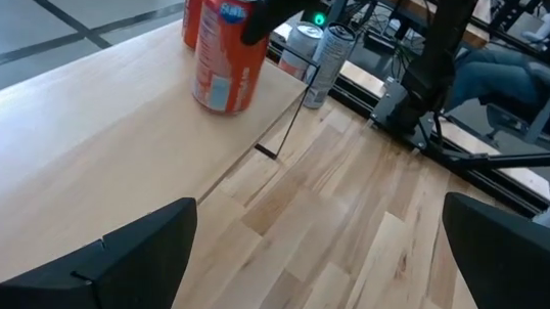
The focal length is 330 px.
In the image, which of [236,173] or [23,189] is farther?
[236,173]

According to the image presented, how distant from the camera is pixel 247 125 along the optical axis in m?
0.350

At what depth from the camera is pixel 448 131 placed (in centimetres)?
74.6

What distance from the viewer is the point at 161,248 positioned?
0.084m

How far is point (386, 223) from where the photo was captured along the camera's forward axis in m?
0.517

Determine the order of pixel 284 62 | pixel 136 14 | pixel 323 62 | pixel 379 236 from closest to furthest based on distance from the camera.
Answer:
pixel 379 236 < pixel 323 62 < pixel 284 62 < pixel 136 14

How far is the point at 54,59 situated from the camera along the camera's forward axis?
1.705 meters

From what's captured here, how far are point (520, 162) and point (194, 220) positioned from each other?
67.5 cm

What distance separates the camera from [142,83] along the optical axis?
1.135 ft

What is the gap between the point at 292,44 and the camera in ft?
2.009

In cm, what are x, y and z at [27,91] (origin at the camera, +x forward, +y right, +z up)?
(29.5, -21.8, 5.5)

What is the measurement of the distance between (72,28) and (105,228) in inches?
83.39

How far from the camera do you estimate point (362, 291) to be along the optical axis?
0.427m

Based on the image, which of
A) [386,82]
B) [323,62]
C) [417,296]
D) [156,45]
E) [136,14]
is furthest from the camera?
[136,14]

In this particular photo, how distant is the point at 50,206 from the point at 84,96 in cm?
11.9

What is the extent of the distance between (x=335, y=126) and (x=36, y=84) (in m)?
0.480

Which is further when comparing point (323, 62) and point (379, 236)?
point (323, 62)

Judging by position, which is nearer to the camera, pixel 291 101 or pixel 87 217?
pixel 87 217

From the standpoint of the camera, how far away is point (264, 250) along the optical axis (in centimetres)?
42.7

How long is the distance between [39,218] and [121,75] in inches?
6.73

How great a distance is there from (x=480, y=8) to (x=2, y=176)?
6.567 feet

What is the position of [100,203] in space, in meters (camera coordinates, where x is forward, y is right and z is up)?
(0.248, -0.129, -0.036)

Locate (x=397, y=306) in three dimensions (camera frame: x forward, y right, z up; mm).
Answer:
(427, 160, -199)
